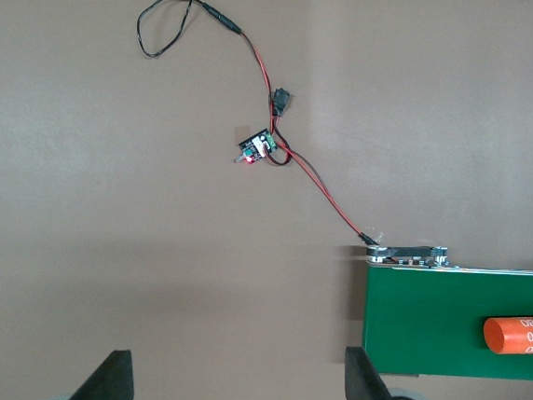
wrist view, fingers at the small circuit board located at (255, 148), up or down?

up

How far back from the lens is the orange cylinder located at (508, 335)?

around 45.7 cm

The gripper needs to line up with the orange cylinder located at (508, 335); what side-to-side move does that take?

32.2 cm to the right

